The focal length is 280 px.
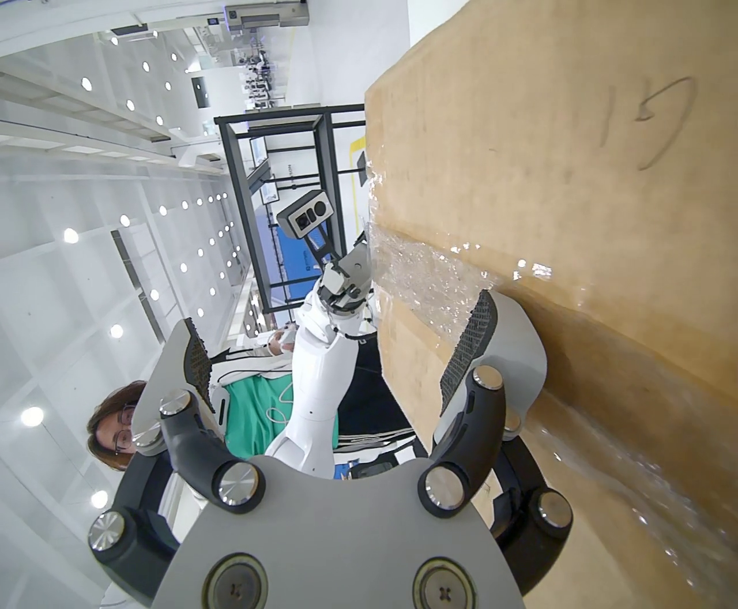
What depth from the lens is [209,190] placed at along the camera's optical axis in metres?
5.31

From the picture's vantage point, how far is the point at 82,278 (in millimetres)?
3142

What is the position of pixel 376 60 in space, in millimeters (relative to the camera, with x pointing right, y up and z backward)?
(190, 1835, -1974)

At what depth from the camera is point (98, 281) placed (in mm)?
3352

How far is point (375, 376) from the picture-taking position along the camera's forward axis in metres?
0.83

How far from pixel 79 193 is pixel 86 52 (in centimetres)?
184.1

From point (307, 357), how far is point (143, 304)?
4631mm

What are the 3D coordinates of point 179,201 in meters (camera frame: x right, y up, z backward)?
(-3.083, 1.845, -4.941)

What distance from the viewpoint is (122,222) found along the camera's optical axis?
3.76m

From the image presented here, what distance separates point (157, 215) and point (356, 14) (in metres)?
4.03

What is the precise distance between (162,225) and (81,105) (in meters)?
1.84

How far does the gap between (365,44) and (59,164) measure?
11.511 feet

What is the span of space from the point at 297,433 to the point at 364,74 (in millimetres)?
2752

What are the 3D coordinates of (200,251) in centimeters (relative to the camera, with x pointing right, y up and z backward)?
(-290.5, 100.1, -533.8)

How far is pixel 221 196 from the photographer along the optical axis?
545.6 cm

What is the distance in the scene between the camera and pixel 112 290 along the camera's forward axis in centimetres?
352.9

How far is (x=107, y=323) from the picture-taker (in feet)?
11.20

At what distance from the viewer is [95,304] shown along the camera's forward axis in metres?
3.29
